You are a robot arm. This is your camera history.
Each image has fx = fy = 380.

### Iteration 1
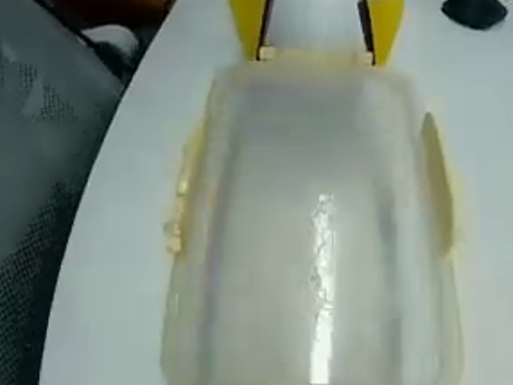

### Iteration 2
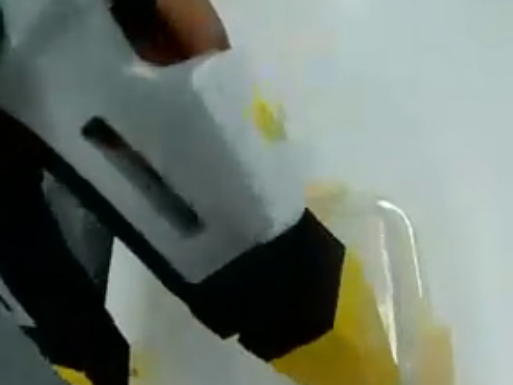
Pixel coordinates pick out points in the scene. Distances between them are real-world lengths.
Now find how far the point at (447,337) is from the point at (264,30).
0.300 meters.

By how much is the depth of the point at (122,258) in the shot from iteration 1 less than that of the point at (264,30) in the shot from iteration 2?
0.110 meters.

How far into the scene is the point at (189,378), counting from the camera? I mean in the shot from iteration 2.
0.200 meters.

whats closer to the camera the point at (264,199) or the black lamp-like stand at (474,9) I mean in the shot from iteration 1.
The point at (264,199).

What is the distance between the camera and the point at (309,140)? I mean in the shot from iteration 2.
0.252 meters.

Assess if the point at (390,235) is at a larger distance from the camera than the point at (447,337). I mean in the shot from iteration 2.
Yes.

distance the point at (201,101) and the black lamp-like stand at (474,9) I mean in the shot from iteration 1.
0.326 meters.

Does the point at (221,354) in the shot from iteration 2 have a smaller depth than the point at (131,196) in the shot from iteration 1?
Yes.

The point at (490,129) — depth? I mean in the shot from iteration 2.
0.209 meters.

